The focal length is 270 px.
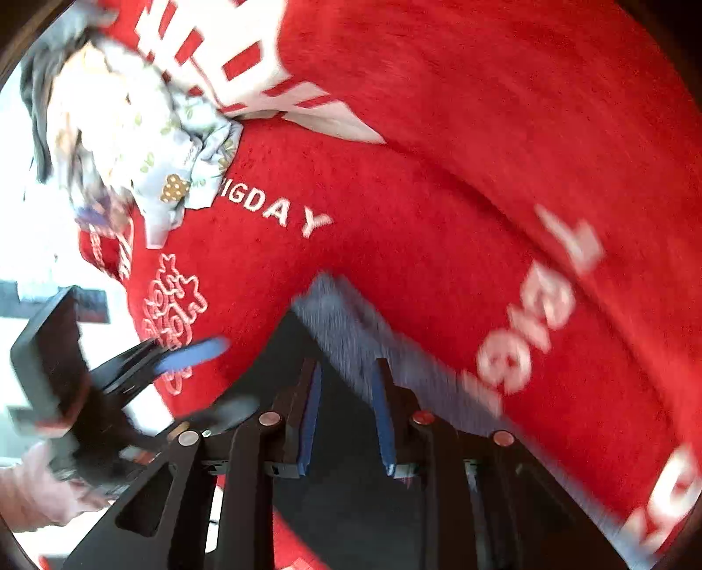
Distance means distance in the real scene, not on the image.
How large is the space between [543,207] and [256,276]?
23.8 cm

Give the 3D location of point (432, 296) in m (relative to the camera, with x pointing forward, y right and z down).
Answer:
(0.173, 0.058, -0.003)

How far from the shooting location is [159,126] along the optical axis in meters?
0.230

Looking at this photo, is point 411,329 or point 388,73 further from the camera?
point 411,329

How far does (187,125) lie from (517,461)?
0.413 meters

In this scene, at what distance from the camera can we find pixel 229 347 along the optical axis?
0.258 m

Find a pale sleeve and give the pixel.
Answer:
[26,496]

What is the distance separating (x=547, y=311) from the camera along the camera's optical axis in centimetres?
13.1

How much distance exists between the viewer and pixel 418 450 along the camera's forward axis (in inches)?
2.72

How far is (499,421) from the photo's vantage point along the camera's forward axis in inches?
5.18

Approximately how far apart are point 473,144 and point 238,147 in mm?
289

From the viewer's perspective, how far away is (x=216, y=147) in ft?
0.885

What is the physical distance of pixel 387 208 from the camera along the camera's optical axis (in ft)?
0.653

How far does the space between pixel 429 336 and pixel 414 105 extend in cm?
14.3

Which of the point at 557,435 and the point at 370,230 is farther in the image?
the point at 370,230

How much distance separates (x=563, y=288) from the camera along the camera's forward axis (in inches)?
4.97

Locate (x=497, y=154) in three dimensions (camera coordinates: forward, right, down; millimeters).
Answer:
(105, 76, -73)

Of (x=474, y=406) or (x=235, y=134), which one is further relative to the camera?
(x=235, y=134)
